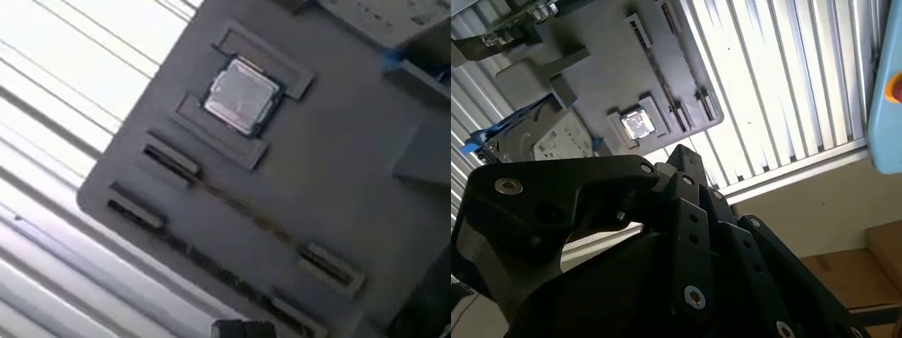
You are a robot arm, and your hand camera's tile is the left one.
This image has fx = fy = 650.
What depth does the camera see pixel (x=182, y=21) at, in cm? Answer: 37
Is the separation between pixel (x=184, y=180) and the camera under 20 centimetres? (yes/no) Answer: No
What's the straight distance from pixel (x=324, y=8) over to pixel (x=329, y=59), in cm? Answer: 3
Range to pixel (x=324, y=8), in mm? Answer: 358
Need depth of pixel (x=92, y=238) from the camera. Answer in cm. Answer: 38
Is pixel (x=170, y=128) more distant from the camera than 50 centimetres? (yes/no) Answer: No
